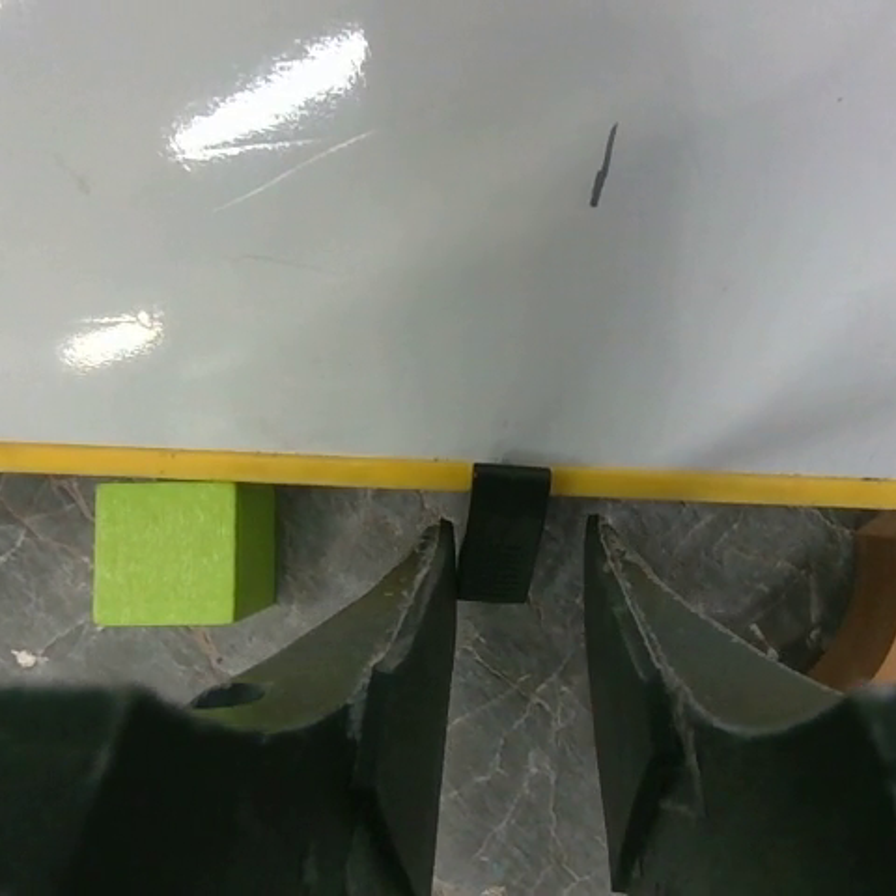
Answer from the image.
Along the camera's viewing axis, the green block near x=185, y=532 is 14 cm out.
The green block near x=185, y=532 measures 3 cm across.
